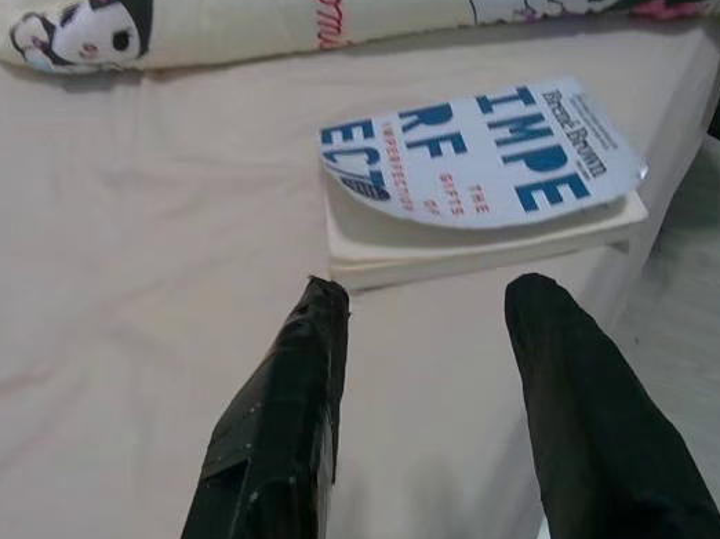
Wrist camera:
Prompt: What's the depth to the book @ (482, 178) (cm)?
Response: Roughly 37.1cm from the viewpoint.

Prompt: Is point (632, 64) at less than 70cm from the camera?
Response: yes

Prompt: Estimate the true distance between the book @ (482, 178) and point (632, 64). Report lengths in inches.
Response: About 7.4in apart.

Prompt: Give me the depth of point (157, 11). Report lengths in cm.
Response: Looks like 46.7cm.

